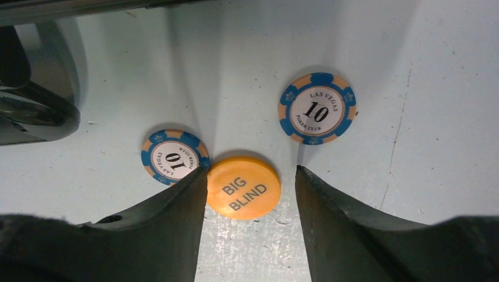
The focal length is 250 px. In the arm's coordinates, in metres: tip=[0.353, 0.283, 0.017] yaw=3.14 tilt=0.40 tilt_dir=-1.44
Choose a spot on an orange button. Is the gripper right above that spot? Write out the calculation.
Orange button: at (243, 178)
Where the gripper would land: (250, 171)
Offset right in the image ~ -0.004 m
Offset up in the image ~ -0.004 m
Image right, in the arm's axes = (cos(yaw), sin(yaw)) = (cos(3.14), sin(3.14)) = (-1.000, 0.002)
Image up, in the arm's axes = (-sin(yaw), cos(yaw)) = (-0.002, -1.000)
Move = offset right * image right + offset up * image up = -0.004 * (-1.000, 0.002) + (-0.004) * (-0.002, -1.000) = (0.004, 0.004) m
Target = tip + move = (0.353, 0.283) + (0.004, 0.004) = (0.357, 0.287) m
Length of the move = sqrt(0.004**2 + 0.004**2) = 0.006 m
Lined up (within 0.02 m)? 0.006 < 0.02, so yes
